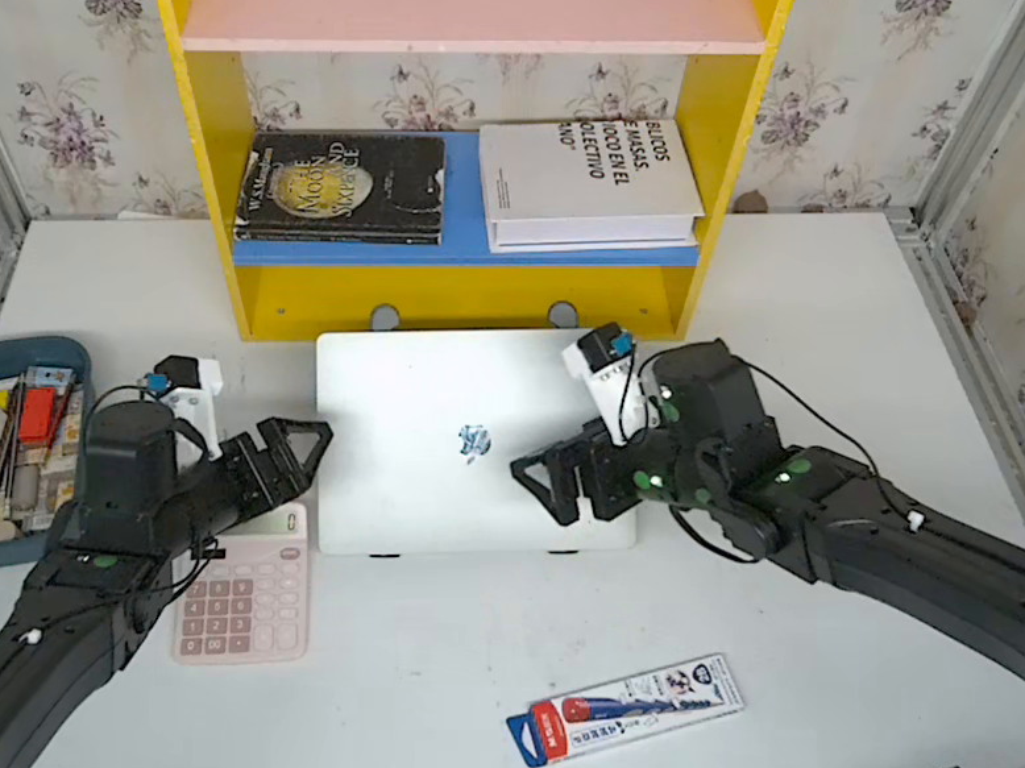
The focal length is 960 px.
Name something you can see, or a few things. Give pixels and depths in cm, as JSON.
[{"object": "black book", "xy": [299, 186], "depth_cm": 104.2}, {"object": "yellow pink shelf unit", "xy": [431, 119], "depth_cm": 117.5}, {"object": "blue red packaged tool", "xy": [655, 701], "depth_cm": 83.6}]
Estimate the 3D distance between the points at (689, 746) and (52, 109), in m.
0.975
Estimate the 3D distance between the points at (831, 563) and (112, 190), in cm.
97.1
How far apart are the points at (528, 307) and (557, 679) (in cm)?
34.4
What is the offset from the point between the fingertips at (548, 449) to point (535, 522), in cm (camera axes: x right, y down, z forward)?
-0.9, 7.1, 3.1
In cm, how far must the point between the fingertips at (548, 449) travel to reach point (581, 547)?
13.8
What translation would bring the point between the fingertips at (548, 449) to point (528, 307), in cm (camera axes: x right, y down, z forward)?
-0.9, -12.6, 9.2
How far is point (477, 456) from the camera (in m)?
0.919
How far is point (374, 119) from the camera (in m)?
1.173
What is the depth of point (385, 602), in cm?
90.9
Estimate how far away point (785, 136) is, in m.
1.202
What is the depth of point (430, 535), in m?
0.888
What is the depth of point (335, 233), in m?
0.999
